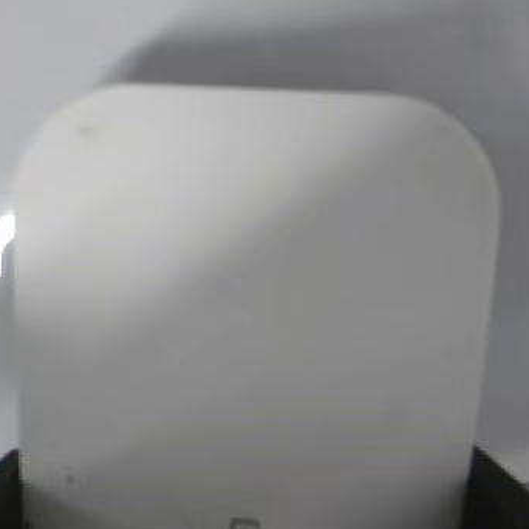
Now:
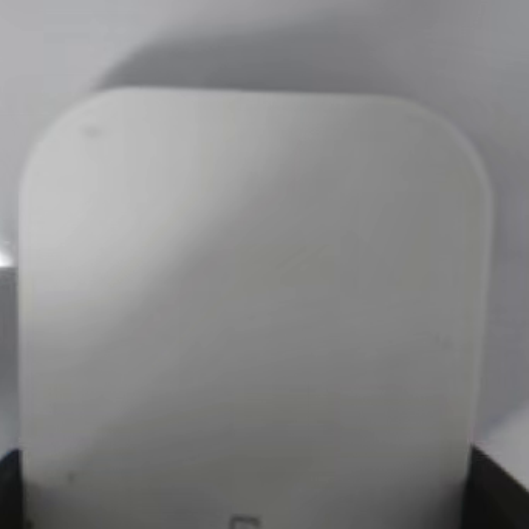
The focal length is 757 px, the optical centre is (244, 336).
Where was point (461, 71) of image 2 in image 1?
out of view
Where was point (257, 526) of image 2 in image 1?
moved
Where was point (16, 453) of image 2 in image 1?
on the gripper
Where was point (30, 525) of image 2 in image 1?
on the gripper
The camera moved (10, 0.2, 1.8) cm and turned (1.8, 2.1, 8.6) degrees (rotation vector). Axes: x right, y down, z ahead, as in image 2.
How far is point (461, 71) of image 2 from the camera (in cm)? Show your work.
Match in image 1: out of view, so can't triangulate
Estimated depth ≈ 13.5 cm
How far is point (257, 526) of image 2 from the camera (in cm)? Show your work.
Match in image 1: it moved, so can't triangulate
Estimated depth ≈ 10.5 cm
